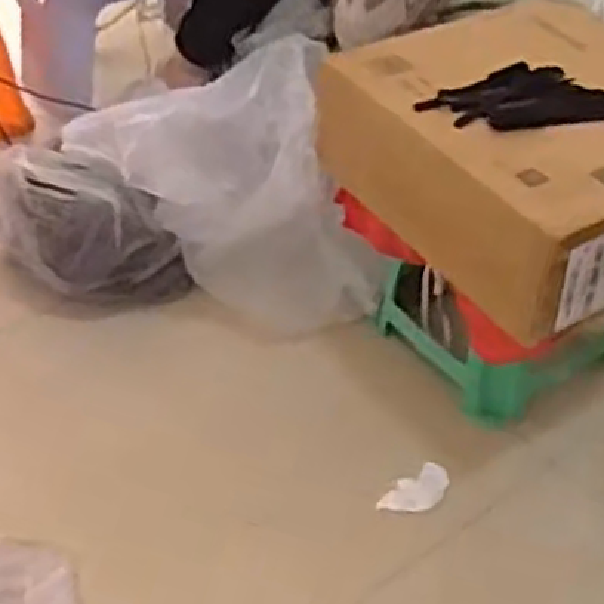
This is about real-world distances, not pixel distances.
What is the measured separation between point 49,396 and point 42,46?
77.5 centimetres

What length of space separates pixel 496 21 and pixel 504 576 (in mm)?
634

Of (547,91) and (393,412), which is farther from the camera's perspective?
(393,412)

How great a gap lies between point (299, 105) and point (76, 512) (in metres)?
0.541

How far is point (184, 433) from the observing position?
48.26 inches

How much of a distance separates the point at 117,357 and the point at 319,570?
419 mm

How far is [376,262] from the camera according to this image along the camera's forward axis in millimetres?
1270

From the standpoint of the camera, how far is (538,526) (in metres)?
1.084

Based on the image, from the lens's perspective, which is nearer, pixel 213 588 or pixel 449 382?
pixel 213 588

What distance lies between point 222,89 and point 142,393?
0.382 meters

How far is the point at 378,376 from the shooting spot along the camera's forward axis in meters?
1.273

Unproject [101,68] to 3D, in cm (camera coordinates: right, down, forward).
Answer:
(-33.9, -39.8, 179.0)

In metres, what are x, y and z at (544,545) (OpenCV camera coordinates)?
(0.258, 0.260, 1.065)

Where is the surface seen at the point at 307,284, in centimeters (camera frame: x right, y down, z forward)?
(0.8, -2.2, 132.9)

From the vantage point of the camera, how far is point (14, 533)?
1108mm

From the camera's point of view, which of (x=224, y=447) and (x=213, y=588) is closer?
(x=213, y=588)

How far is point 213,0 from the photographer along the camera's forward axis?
1.679 meters

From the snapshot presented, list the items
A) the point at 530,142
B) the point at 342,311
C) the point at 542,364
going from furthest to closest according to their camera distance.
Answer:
the point at 342,311
the point at 542,364
the point at 530,142

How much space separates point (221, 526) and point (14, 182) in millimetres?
486

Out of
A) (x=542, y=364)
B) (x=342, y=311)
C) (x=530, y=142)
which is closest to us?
(x=530, y=142)

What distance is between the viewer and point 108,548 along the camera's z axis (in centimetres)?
109.3

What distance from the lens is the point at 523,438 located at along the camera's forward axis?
1173 mm

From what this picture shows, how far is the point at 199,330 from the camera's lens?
4.480 feet
